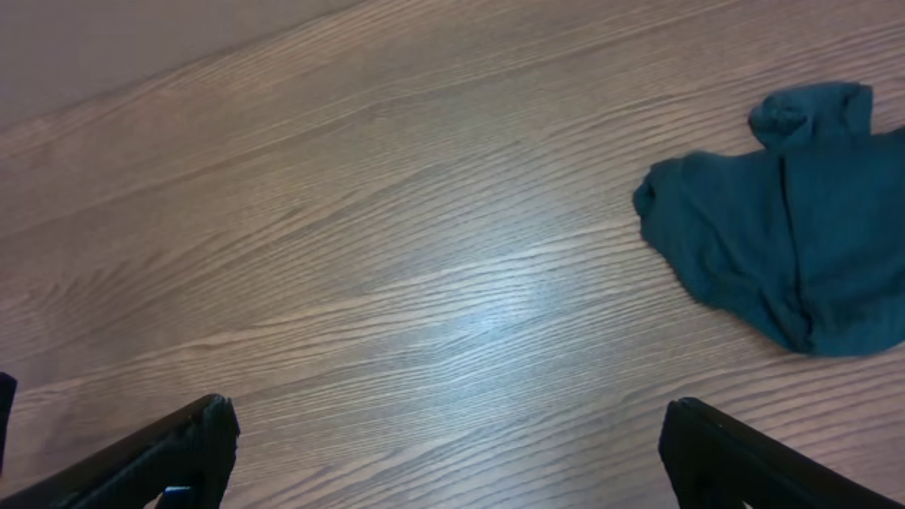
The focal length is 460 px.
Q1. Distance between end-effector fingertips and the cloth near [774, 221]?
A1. About 0.446 meters.

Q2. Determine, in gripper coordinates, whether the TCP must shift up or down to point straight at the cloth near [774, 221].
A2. Down.

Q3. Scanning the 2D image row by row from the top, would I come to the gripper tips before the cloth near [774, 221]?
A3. No.

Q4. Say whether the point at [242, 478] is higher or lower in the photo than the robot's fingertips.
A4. Lower.

